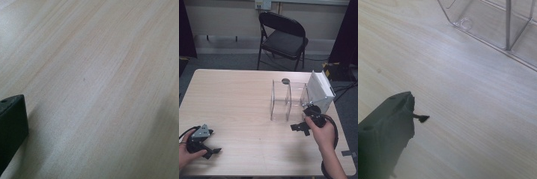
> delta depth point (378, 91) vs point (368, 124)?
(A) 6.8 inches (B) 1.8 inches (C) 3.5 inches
(A) 6.8 inches
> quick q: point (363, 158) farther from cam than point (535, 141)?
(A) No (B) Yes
(A) No
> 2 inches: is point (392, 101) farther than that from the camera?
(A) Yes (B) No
(A) Yes
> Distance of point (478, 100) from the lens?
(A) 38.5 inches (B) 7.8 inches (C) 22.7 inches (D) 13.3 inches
(B) 7.8 inches
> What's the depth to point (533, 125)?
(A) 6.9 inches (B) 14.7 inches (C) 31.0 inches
(A) 6.9 inches
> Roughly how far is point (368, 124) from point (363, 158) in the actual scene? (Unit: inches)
0.5 inches
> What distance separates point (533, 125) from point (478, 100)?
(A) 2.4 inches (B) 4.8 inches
(A) 2.4 inches
